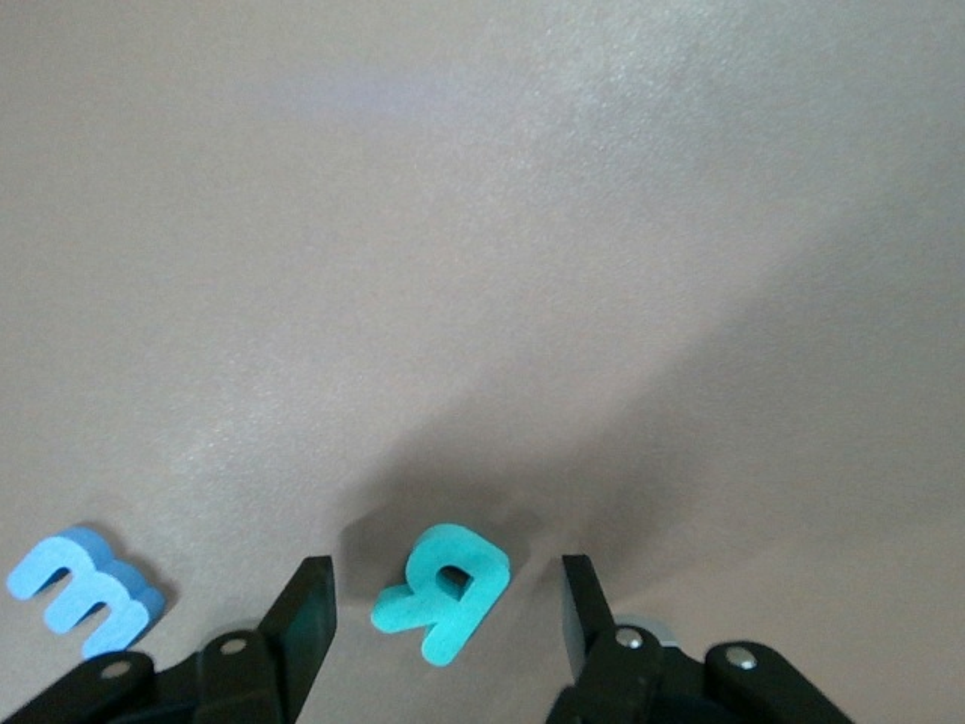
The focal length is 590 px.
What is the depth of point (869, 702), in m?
0.159
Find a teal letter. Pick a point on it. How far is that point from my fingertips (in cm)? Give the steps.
Where the fingertips would meet: pixel (447, 576), depth ≈ 16.4 cm
Teal letter: pixel (442, 592), depth ≈ 15.2 cm
Forward = object depth - fingertip depth = 15.2 - 16.4 = -1.2 cm
Right of the fingertips ≈ 0.0 cm
Down from the fingertips ≈ 0.0 cm
Straight-line distance = √(forward² + right² + down²) = √((-1.2)² + 0.0² + 0.0²) = 1.2 cm
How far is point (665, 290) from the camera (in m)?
0.151
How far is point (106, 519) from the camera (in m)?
0.165
